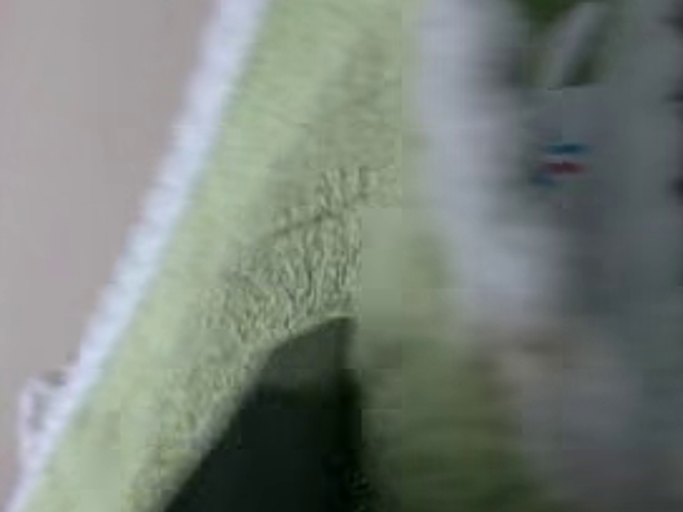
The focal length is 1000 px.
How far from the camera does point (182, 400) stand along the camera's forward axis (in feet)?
0.512

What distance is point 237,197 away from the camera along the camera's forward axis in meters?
0.145

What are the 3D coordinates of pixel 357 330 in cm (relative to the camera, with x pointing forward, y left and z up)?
(8.4, -0.1, -0.6)

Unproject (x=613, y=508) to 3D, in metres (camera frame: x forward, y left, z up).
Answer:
(0.066, -0.018, -0.017)

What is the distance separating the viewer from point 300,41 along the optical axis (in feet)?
0.418

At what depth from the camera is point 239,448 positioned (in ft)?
0.237

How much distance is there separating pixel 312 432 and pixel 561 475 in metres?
0.018

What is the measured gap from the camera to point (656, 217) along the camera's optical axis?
77 mm

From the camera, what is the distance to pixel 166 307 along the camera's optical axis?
168 millimetres

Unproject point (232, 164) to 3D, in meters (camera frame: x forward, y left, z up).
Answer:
(0.146, 0.016, 0.013)

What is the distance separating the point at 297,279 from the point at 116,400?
0.072 m

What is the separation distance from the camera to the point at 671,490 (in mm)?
64

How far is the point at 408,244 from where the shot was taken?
0.079 meters

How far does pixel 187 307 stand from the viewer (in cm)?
16.0
